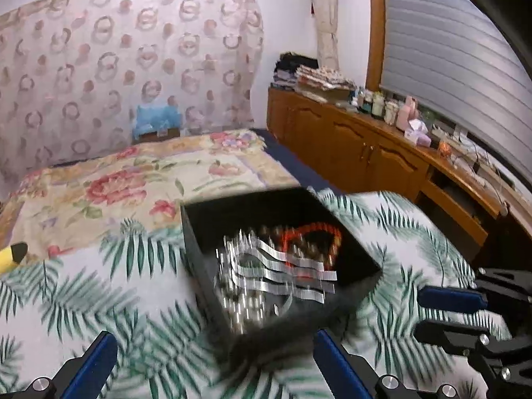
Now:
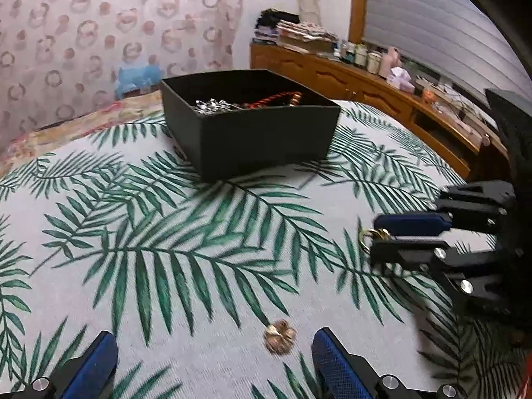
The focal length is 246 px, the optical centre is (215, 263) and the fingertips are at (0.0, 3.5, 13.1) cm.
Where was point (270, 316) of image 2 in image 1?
out of view
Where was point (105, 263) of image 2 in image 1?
out of view
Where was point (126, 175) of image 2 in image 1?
[145, 336]
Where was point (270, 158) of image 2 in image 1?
[299, 330]
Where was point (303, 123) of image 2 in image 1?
[342, 304]
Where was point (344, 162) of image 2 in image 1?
[372, 312]
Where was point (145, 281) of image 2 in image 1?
out of view
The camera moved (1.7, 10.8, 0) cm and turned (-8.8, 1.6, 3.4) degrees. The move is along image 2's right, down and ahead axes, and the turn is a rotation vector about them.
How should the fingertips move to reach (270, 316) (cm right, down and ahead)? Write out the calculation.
In image 1: out of view, so can't triangulate
Estimated depth ≈ 12.3 cm
Right of the camera ≈ 2.8 cm
Down from the camera ≈ 2.8 cm
From the fingertips = (right, down, depth) - fingertips = (2.8, 2.8, 12.3) - (0.0, 3.5, 13.1) = (2.8, -0.7, -0.8) cm
Between the fingers? maybe
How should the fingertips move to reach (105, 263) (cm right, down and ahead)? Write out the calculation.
In image 1: out of view, so can't triangulate
Estimated depth ≈ 14.2 cm
Right of the camera ≈ -6.9 cm
Down from the camera ≈ 0.0 cm
From the fingertips = (right, down, depth) - fingertips = (-6.9, 0.0, 14.2) - (0.0, 3.5, 13.1) = (-6.9, -3.5, 1.1) cm
Between the fingers? no
